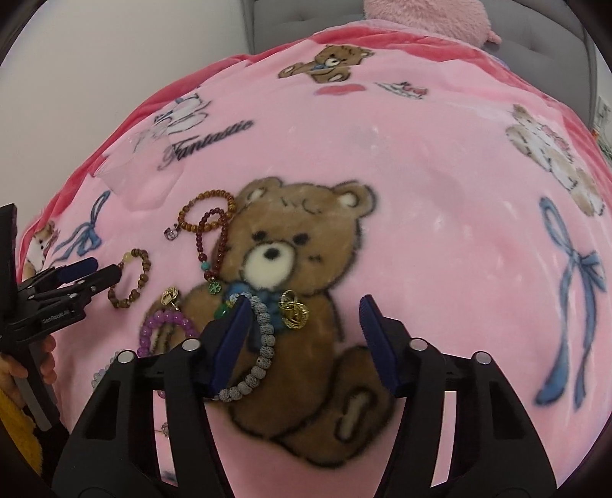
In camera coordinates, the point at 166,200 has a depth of 25.6 cm.
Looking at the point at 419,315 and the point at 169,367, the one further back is the point at 419,315.
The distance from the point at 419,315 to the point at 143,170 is 41.9 cm.
